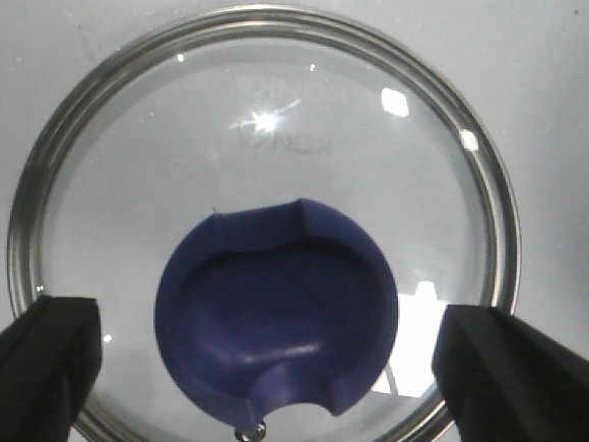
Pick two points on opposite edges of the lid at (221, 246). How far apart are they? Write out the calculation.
True size: about 17.7 cm
Endpoints: (8, 246), (517, 246)
Size in pixels = 517 - 8 = 509 px
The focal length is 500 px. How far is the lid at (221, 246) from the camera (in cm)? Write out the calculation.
Distance = focal length * true size / size in pixels = 500 * 17.7 / 509 = 17.4 cm
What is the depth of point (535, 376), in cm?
8.1
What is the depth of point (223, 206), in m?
0.18
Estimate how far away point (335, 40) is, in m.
0.17
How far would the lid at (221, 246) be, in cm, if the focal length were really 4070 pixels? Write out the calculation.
Distance = focal length * true size / size in pixels = 4070 * 17.7 / 509 = 141.5 cm
